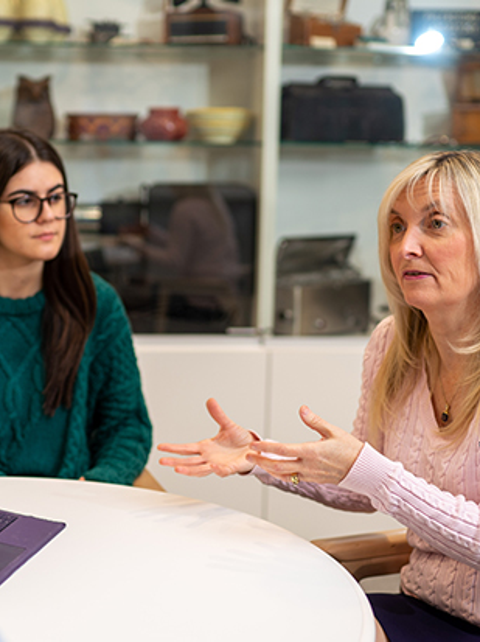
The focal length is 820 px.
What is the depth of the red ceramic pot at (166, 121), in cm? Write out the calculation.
Edges: (140, 126), (187, 126)
True size ≈ 16.5 cm
Size in the image = 187 - 140 = 47 px
Depth = focal length · true size / size in the image = 820 · 16.5 / 47 = 287.9 cm
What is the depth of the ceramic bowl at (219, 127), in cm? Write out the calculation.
Edges: (186, 116), (251, 118)
True size ≈ 22.6 cm
Size in the image = √((251 - 186)² + (118 - 116)²) = 65 px
Depth = focal length · true size / size in the image = 820 · 22.6 / 65 = 285.1 cm
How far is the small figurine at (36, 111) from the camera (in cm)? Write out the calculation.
Edges: (47, 75), (47, 139)
True size ≈ 22.1 cm
Size in the image = 139 - 75 = 64 px
Depth = focal length · true size / size in the image = 820 · 22.1 / 64 = 283.2 cm
